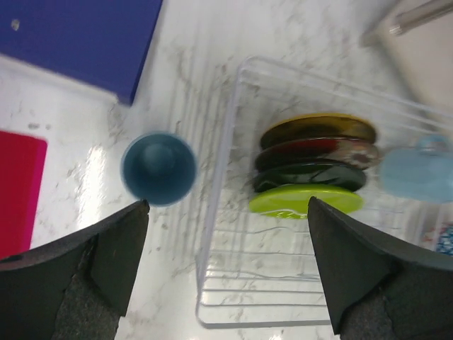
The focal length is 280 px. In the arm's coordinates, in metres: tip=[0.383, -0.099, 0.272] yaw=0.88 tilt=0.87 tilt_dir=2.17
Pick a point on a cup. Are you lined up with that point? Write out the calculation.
Cup: at (159, 162)
Going straight down, the gripper lands at: (180, 179)
Offset right in the image ≈ -0.020 m
Offset up in the image ≈ 0.019 m
Image right, in the arm's axes = (cos(yaw), sin(yaw)) = (cos(0.88), sin(0.88)) = (0.637, 0.771)
Image up, in the arm's axes = (-sin(yaw), cos(yaw)) = (-0.771, 0.637)
Move = offset right × image right + offset up × image up = -0.020 × (0.637, 0.771) + 0.019 × (-0.771, 0.637) = (-0.027, -0.003) m
Goal = tip + move = (0.383, -0.099) + (-0.027, -0.003) = (0.356, -0.102) m
Distance to move = √((-0.027)² + (-0.003)²) = 0.027 m
Lined up (within 0.02 m)? 0.027 ≥ 0.02, so no
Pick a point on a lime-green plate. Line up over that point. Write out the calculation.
Lime-green plate: at (287, 201)
Going straight down, the gripper lands at: (180, 179)
Offset right in the image ≈ 0.123 m
Offset up in the image ≈ -0.028 m
Image right, in the arm's axes = (cos(yaw), sin(yaw)) = (cos(0.88), sin(0.88)) = (0.637, 0.771)
Image up, in the arm's axes = (-sin(yaw), cos(yaw)) = (-0.771, 0.637)
Move = offset right × image right + offset up × image up = 0.123 × (0.637, 0.771) + (-0.028) × (-0.771, 0.637) = (0.100, 0.077) m
Goal = tip + move = (0.383, -0.099) + (0.100, 0.077) = (0.483, -0.022) m
Distance to move = √(0.100² + 0.077²) = 0.126 m
Already lined up (within 0.02 m)? 0.126 ≥ 0.02, so no
